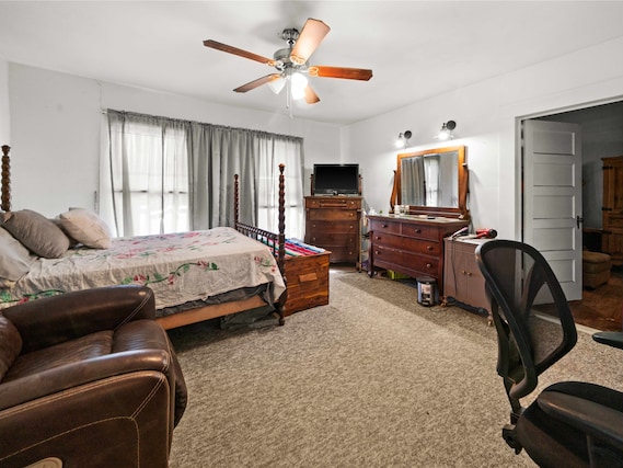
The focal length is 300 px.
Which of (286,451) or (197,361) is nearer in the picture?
(286,451)

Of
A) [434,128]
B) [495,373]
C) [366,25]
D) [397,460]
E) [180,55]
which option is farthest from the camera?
[434,128]

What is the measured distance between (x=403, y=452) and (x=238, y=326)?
176 centimetres

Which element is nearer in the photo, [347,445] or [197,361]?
[347,445]

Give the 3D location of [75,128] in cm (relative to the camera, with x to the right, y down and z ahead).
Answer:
(-272, -121, 362)

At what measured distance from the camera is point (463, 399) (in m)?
1.72

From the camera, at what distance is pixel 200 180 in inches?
169

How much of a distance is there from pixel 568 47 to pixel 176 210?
15.1 ft

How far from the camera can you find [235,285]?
8.13 feet

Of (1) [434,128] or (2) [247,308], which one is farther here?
(1) [434,128]

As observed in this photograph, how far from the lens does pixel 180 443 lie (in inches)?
58.3

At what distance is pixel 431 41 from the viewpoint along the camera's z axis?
2556 mm

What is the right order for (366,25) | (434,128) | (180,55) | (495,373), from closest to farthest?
(495,373) < (366,25) < (180,55) < (434,128)

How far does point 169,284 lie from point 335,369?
132 centimetres

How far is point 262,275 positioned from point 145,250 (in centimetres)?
98

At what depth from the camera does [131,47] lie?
2836 millimetres

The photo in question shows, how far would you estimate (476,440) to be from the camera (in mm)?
1431

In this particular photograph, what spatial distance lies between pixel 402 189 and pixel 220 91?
283 cm

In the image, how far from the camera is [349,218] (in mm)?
4958

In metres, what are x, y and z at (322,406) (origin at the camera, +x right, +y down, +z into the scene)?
(0.07, 0.97, 1.72)

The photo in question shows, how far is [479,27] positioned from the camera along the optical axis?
7.65 ft

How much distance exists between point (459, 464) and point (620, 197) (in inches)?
207

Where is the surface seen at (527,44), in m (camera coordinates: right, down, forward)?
(1.86, -1.63, 2.54)
